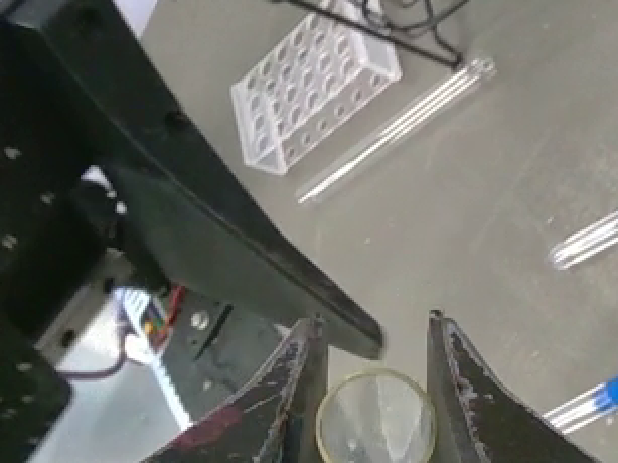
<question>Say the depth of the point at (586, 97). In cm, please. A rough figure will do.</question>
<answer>42 cm</answer>
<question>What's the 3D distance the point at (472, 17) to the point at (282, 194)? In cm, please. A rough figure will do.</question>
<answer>20 cm</answer>
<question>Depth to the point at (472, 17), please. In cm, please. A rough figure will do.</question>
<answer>50 cm</answer>
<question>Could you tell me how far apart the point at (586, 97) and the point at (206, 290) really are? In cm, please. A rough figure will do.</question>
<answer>27 cm</answer>
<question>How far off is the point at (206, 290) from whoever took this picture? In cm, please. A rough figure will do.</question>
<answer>24 cm</answer>
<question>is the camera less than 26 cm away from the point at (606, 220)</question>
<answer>no</answer>
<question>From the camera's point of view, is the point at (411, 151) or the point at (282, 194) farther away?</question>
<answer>the point at (282, 194)</answer>
